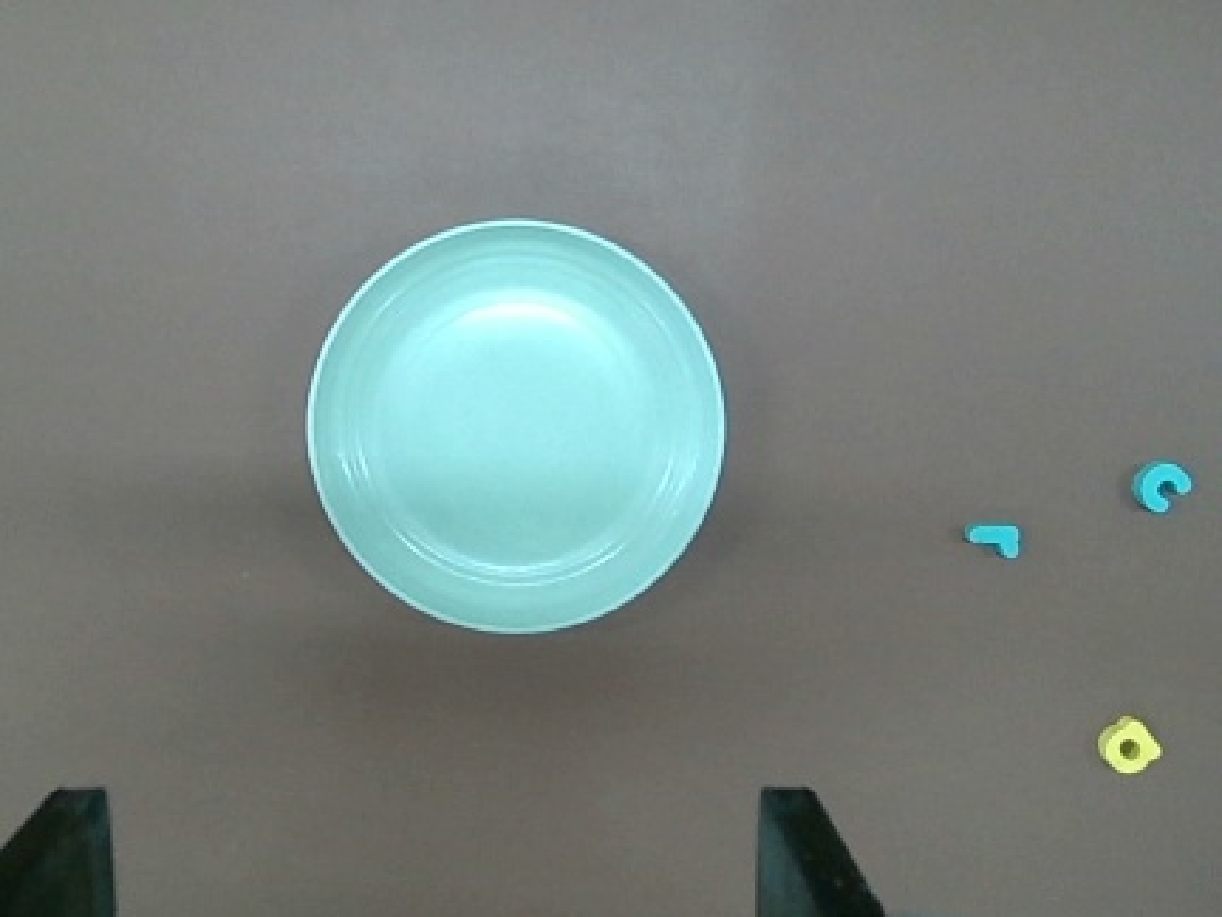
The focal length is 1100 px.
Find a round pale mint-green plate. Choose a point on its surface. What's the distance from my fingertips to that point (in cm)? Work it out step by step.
Where the fingertips would meet: at (437, 812), depth: about 16.4 cm
Round pale mint-green plate: at (513, 391), depth: about 53.9 cm
Forward = object depth - fingertip depth = 53.9 - 16.4 = 37.5 cm
Right of the fingertips: about 1.4 cm
Down from the fingertips: about -6.5 cm
Straight-line distance = sqrt(forward^2 + right^2 + down^2) = sqrt(37.5^2 + 1.4^2 + (-6.5)^2) = 38.1 cm
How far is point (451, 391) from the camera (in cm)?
53.9
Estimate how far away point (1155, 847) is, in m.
0.566
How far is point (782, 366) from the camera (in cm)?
54.2
